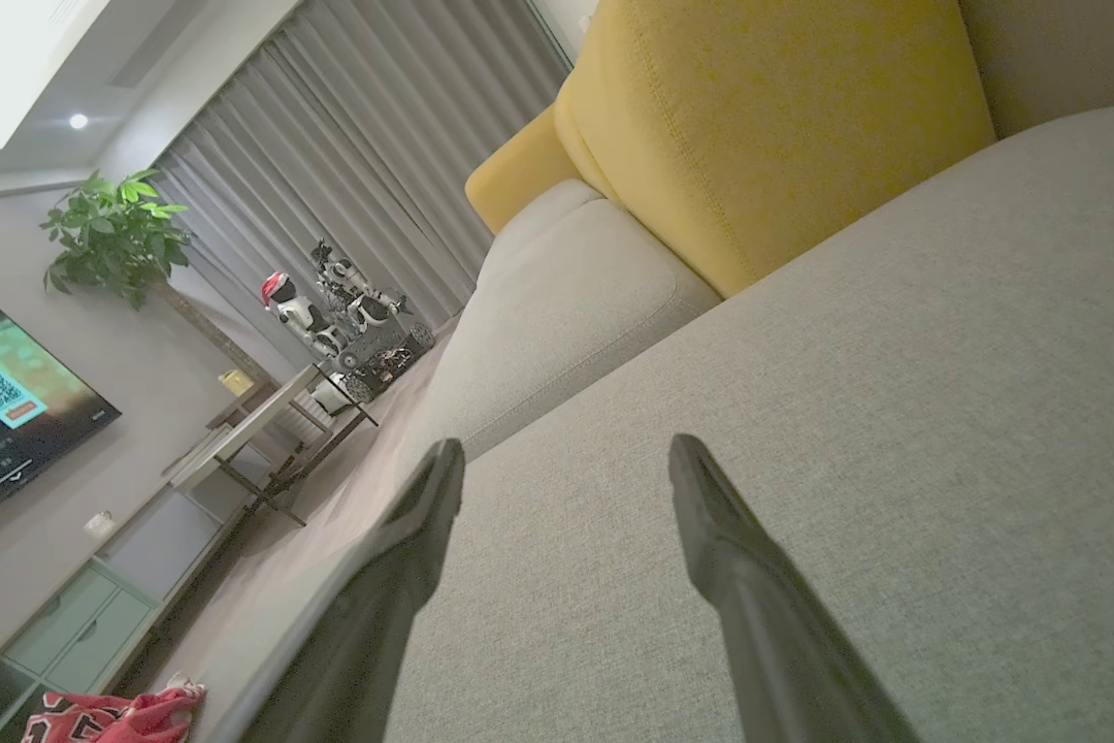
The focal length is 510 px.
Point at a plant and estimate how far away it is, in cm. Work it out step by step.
Location: (109, 226)
Opposite edges: (113, 183), (120, 297)
Span in pixels = sqrt((120 - 113)^2 + (297 - 183)^2) = 114 px
Physical span: about 66.5 cm
Depth = focal length * physical span / span in pixels = 510 * 66.5 / 114 = 297.5 cm
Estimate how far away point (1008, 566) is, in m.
0.171
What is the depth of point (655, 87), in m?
0.503
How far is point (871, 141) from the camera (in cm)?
49.9
